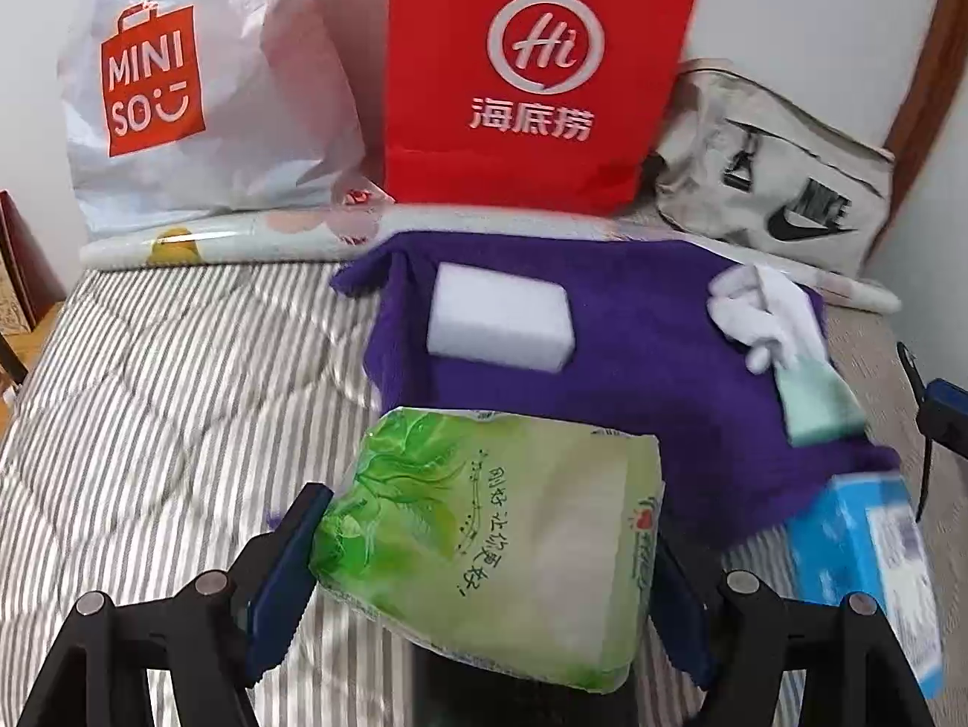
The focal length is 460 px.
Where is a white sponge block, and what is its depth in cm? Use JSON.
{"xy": [502, 321], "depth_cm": 25.5}
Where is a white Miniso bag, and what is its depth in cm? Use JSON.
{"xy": [186, 78], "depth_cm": 19.7}
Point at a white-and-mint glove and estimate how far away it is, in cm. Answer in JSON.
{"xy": [779, 329], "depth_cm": 27.5}
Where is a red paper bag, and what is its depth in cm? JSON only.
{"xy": [534, 55], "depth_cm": 27.4}
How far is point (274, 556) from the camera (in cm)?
7.9
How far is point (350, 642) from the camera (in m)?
0.175
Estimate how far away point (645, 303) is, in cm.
32.6
